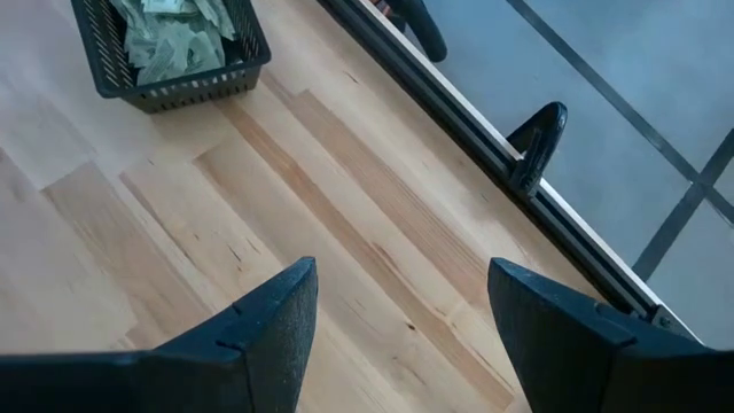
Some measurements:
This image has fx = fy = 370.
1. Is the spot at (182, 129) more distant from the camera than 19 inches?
no
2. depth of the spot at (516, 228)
13.0 inches
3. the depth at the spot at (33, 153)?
10.4 inches
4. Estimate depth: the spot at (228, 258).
10.7 inches
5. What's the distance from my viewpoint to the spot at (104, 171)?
10.7 inches
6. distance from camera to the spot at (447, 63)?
58.5 inches
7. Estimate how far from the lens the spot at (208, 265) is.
10.6 inches
